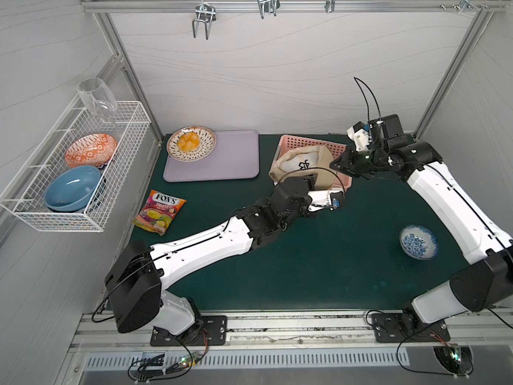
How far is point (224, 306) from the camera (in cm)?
79.8
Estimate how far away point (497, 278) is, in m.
0.407
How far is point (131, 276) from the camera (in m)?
0.411
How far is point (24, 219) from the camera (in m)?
0.563
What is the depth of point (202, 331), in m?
0.742
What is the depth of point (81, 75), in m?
0.781
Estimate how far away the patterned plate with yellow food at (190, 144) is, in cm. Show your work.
Physical size ≈ 20.3 cm
Opposite edges: (166, 144), (215, 144)
Apparent size = 215 − 166 = 49 px
Focal length ≈ 270 px
Distance from the camera = focal length × physical size ÷ apparent size = 270 × 20.3 ÷ 49 = 111.9 cm
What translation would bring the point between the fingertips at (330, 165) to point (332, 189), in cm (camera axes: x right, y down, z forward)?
-1.9, 5.4, -12.2
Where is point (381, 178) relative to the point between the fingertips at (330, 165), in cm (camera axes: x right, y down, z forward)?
10.3, 2.8, -11.4
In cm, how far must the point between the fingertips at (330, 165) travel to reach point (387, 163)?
22.4
